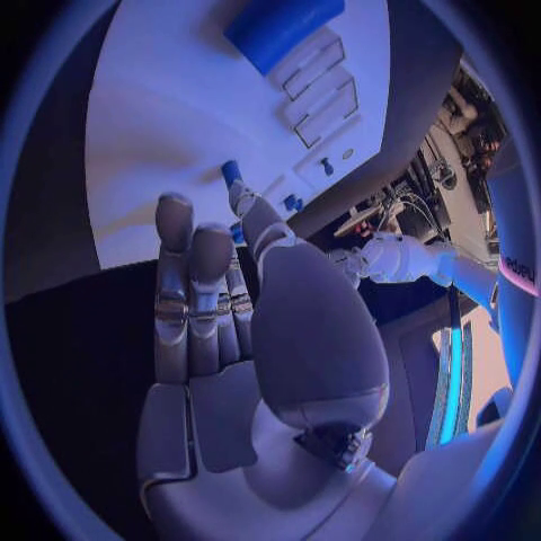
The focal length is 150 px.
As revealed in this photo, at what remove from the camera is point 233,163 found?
0.13 m

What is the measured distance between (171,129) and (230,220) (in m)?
0.16

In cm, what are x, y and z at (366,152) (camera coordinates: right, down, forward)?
(19.8, -18.6, 22.8)

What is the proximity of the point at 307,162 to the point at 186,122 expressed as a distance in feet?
0.55

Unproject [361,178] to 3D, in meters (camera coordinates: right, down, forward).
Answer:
(0.259, -0.201, 0.341)

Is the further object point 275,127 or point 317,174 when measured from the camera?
point 317,174

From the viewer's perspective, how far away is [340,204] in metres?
0.48

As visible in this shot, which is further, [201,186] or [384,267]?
[384,267]

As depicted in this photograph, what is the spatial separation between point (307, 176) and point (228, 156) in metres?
0.15

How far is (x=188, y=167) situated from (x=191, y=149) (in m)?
0.02

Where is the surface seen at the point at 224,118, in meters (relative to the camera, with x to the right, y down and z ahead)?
(-0.034, -0.097, 0.096)

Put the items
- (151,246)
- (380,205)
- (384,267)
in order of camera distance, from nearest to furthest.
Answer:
1. (151,246)
2. (384,267)
3. (380,205)

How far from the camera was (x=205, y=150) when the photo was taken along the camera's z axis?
110 mm

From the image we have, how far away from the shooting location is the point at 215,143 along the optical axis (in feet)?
0.36

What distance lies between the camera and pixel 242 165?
151 mm

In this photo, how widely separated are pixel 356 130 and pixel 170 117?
0.23 meters

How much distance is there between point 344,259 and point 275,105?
32.2 cm

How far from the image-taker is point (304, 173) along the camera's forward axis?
8.49 inches

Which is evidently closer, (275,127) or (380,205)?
(275,127)

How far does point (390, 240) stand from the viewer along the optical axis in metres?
0.31

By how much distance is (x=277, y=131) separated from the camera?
0.427 ft

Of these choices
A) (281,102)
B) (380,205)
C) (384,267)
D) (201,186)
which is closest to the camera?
(281,102)

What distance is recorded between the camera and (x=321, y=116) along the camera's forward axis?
11.5cm
